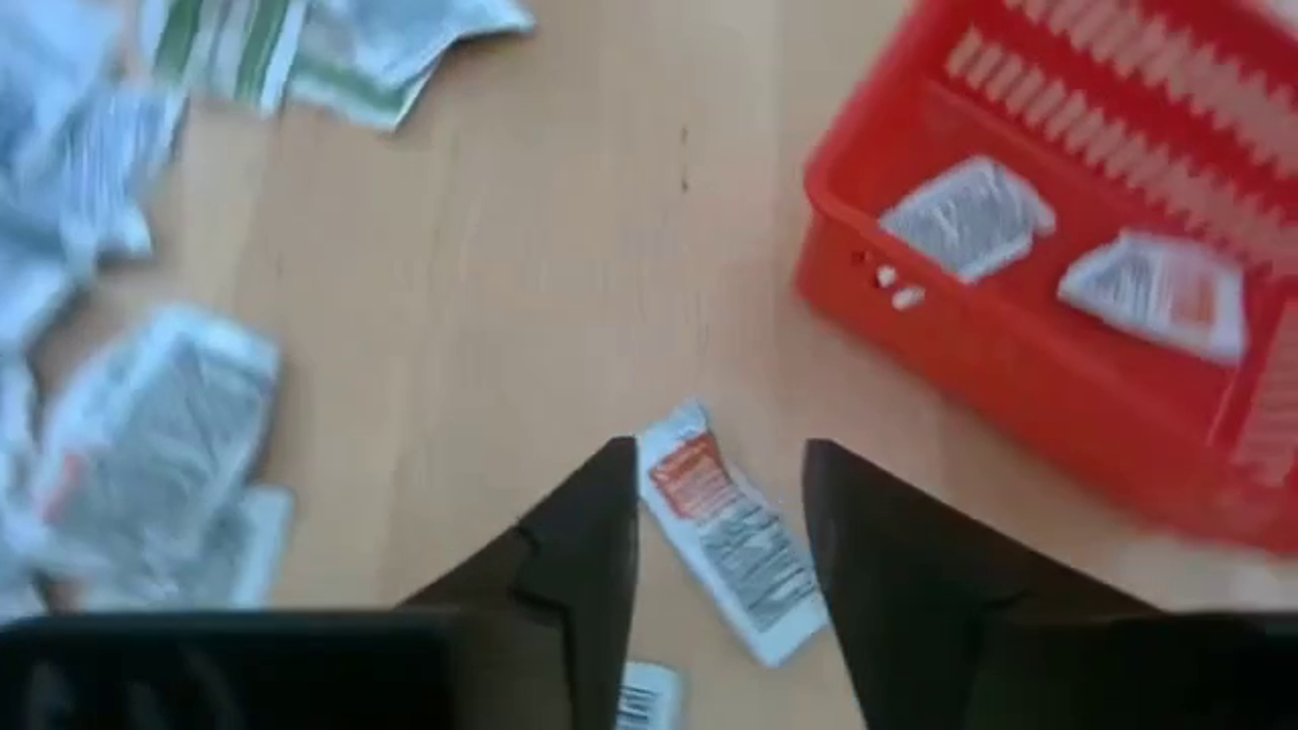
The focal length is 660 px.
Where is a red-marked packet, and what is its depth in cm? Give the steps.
Location: (733, 538)
Edges: (652, 427), (806, 641)
Size in the image = √((806 − 652)² + (641 − 427)²) = 264 px
True size ≈ 6.5 cm
Depth = focal length × true size / size in the image = 660 × 6.5 / 264 = 16.2 cm
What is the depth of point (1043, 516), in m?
0.182
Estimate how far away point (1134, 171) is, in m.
0.197
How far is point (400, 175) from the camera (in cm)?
18.2
